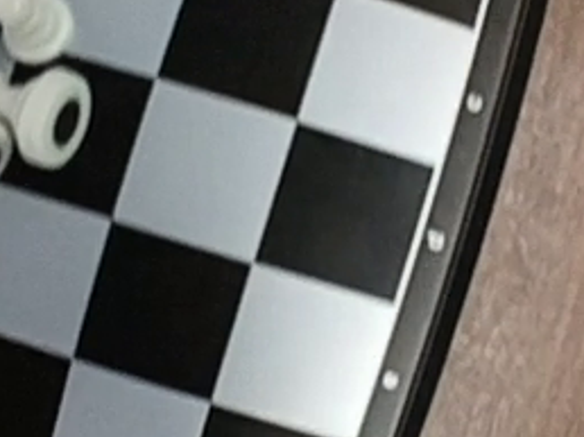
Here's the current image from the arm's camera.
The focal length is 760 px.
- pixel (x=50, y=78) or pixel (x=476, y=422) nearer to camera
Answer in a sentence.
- Pixel (x=50, y=78) is closest.
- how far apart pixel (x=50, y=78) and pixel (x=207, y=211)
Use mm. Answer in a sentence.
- My estimate is 43mm.
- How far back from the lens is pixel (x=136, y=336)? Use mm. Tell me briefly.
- Around 159mm.
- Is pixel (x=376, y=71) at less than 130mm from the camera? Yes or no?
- no
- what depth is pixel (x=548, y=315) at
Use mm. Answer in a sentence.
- I'd say 181mm.
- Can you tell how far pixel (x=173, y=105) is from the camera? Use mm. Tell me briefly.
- Looks like 160mm.
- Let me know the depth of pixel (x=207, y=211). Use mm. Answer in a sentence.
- It's roughly 160mm from the lens.
